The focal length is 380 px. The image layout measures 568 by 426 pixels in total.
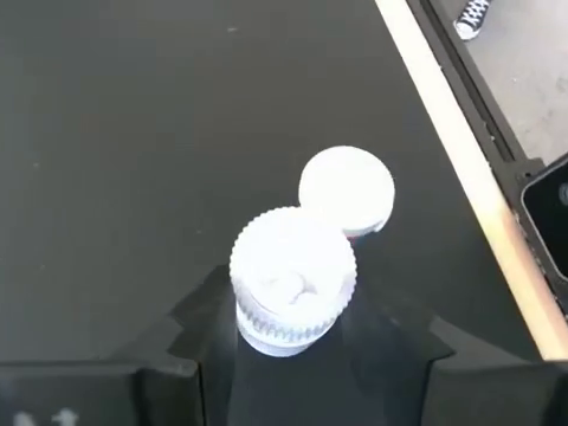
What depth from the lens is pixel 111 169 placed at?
17.2 cm

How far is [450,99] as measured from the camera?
204 mm

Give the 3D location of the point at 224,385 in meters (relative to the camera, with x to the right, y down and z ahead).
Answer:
(-0.013, 0.037, 0.082)

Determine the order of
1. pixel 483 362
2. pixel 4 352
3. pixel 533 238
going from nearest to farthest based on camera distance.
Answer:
pixel 483 362, pixel 4 352, pixel 533 238

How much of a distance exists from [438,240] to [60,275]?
16.1 cm

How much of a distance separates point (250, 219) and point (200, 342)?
0.348 ft

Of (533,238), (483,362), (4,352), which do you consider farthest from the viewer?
(533,238)

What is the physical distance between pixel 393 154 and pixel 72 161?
15.2 centimetres

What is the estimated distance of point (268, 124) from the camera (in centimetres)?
18.9

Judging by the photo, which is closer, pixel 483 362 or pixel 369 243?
pixel 483 362

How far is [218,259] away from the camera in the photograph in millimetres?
159

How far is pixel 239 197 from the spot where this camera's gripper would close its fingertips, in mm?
71

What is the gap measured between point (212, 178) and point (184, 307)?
0.104m

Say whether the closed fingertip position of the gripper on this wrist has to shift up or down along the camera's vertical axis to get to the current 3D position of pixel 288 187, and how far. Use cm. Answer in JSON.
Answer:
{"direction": "up", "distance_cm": 3.2}

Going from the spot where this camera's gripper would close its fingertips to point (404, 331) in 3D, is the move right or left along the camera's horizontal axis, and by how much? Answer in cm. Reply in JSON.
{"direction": "right", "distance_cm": 2.0}

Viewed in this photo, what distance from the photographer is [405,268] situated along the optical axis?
0.541ft

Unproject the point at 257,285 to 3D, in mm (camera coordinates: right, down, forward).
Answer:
(-7, 17, 90)

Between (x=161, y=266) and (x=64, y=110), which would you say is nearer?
(x=161, y=266)

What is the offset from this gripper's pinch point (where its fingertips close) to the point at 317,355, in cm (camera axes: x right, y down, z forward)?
(1.1, 3.4, 3.7)

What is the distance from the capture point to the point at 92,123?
0.181 meters

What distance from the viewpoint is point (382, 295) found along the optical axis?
0.087 m

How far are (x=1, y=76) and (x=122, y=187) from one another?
0.098 metres

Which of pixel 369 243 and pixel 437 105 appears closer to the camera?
pixel 369 243

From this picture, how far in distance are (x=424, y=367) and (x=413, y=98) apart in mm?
170

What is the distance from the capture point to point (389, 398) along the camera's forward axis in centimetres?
7.5

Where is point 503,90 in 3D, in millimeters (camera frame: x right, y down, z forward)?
(141, -79, 258)

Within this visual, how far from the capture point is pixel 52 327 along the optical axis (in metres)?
0.142
